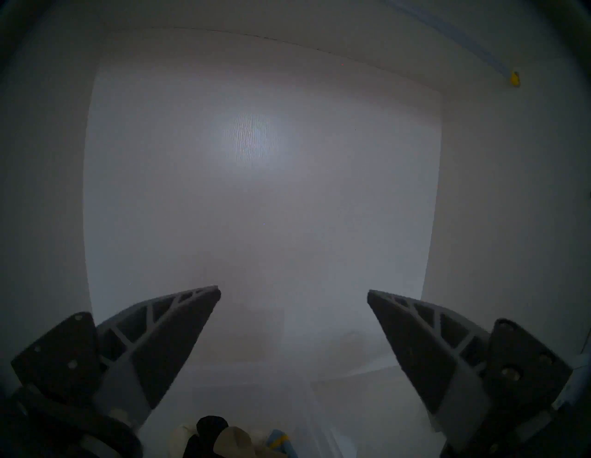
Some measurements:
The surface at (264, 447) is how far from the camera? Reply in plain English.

It's roughly 36.2 centimetres from the lens.

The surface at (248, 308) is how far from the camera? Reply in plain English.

It's roughly 57.4 centimetres from the lens.

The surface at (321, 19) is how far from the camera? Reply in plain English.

It's roughly 40.8 centimetres from the lens.

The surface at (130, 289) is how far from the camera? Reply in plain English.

It's roughly 48.9 centimetres from the lens.

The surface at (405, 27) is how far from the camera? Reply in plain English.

It's roughly 39.0 centimetres from the lens.

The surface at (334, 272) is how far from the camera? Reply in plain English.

It's roughly 62.8 centimetres from the lens.

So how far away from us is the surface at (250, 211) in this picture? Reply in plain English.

The surface at (250, 211) sits about 54.4 centimetres away.

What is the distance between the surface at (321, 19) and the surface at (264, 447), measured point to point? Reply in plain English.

It's about 87.3 centimetres.

